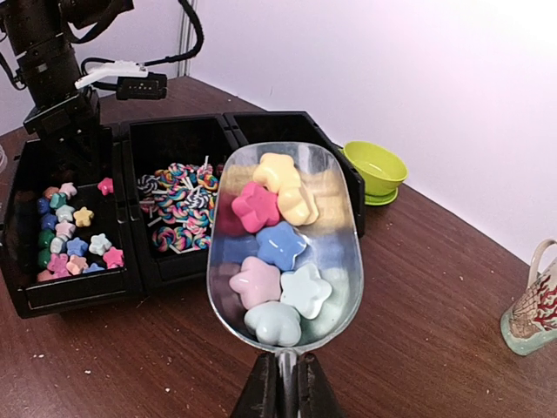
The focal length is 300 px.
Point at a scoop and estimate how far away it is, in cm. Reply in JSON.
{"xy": [332, 239], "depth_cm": 13.1}
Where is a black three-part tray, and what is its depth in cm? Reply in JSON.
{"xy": [175, 138], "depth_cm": 32.7}
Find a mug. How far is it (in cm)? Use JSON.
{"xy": [528, 324], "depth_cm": 25.9}
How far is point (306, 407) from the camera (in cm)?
6.2
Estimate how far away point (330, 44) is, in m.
0.509
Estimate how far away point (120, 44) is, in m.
0.565
